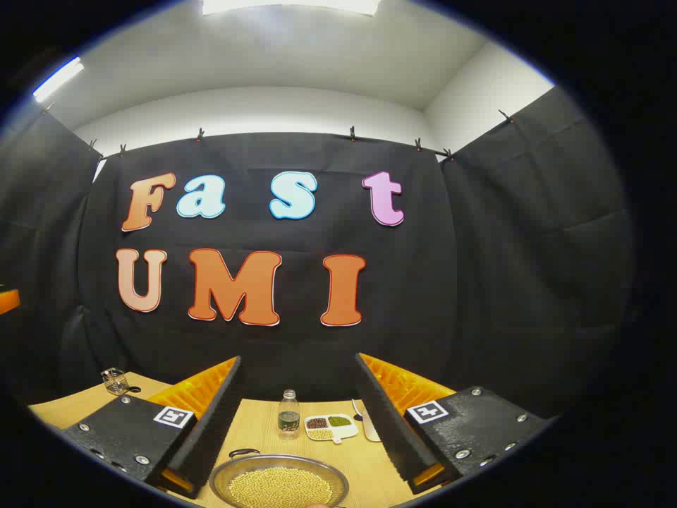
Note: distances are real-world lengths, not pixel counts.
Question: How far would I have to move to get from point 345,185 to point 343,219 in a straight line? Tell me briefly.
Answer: They're about 18.0 centimetres apart.

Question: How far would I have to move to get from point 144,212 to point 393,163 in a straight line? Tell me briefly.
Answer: They're about 115.3 centimetres apart.

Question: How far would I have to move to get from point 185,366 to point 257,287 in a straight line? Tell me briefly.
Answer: They're about 47.7 centimetres apart.

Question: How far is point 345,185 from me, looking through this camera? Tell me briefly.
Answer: That's 90.1 centimetres.

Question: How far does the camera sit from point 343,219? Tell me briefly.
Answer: It's about 85.9 centimetres away.

